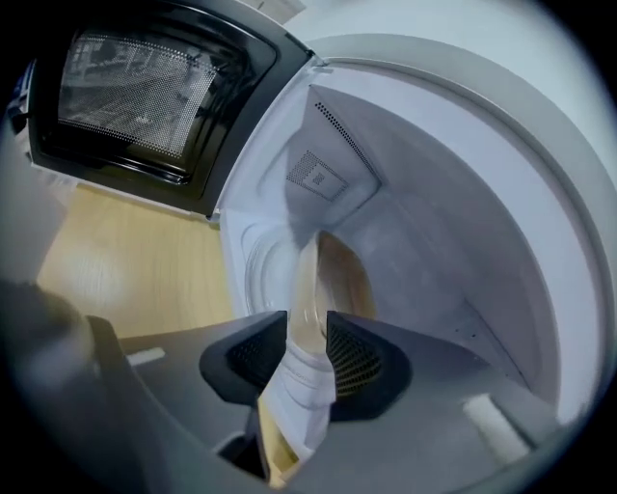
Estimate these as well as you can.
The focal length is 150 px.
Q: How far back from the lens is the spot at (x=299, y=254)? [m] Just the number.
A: 0.231
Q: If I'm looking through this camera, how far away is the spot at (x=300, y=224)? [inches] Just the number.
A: 11.0
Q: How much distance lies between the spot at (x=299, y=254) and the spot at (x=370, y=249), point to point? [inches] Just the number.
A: 6.9
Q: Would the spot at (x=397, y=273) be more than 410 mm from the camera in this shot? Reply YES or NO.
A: NO
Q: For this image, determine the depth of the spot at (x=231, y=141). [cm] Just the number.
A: 12.6
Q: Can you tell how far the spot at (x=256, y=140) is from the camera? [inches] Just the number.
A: 5.1
